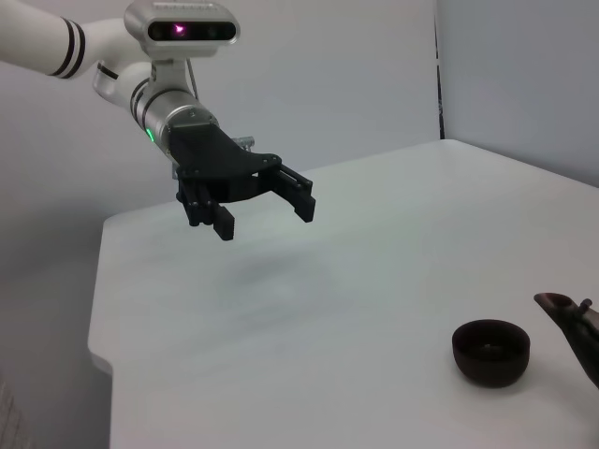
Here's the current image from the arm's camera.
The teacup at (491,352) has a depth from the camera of 0.403 meters.
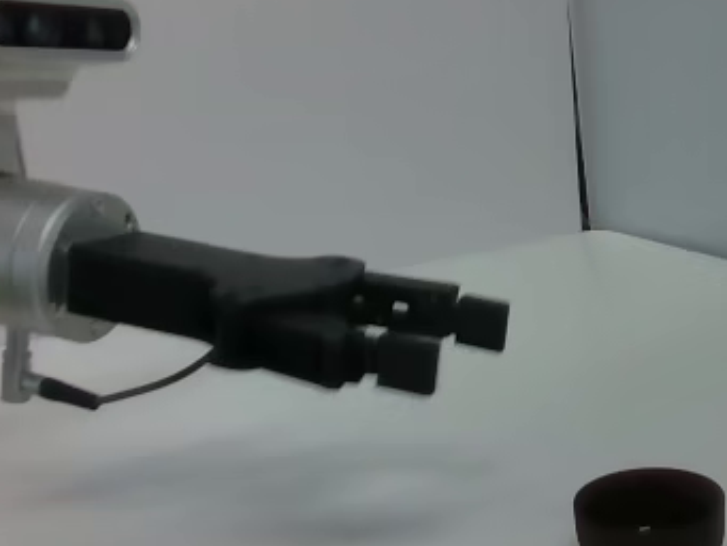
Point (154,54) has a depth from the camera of 0.836 meters.
